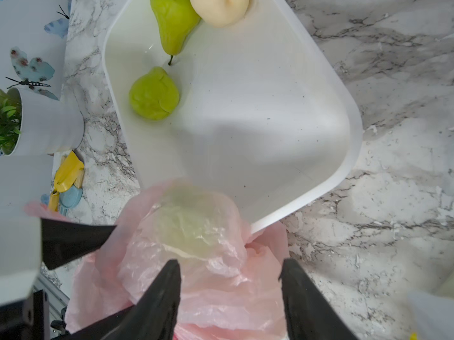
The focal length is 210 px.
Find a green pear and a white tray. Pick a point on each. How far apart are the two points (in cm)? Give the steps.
Green pear: at (154, 92), depth ~ 30.2 cm
White tray: at (260, 134), depth ~ 27.4 cm
Offset in the image plane ~ 15.6 cm
Depth offset = 30.2 - 27.4 = 2.8 cm
Straight-line distance = sqrt(offset in the image plane**2 + depth offset**2) = sqrt(15.6**2 + 2.8**2) = 15.8 cm
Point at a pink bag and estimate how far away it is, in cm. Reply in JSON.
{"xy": [241, 284], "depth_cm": 14.5}
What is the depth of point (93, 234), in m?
0.173
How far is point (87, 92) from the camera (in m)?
0.498
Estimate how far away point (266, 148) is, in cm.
26.9
